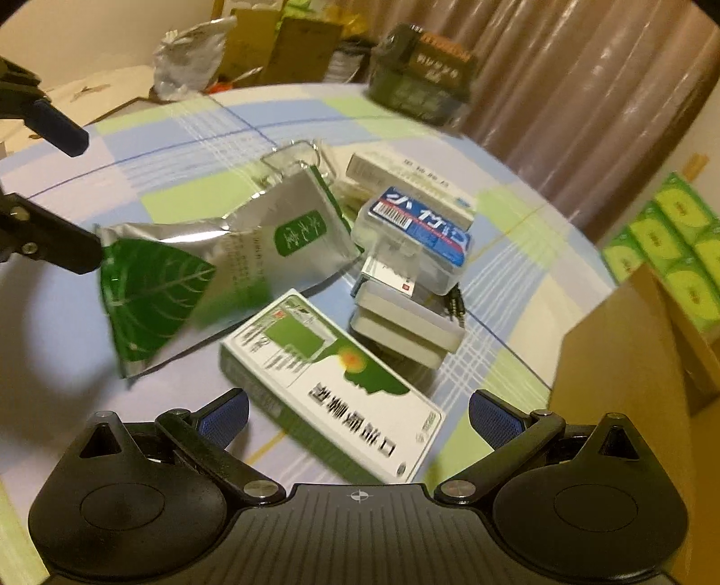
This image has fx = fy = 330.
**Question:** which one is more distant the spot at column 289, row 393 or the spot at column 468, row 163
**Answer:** The spot at column 468, row 163

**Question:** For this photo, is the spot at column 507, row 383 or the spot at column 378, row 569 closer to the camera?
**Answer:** The spot at column 378, row 569

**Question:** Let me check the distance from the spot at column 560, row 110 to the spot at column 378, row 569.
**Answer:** 156.5 centimeters

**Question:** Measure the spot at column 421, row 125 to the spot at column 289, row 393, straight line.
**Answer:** 57.7 centimeters

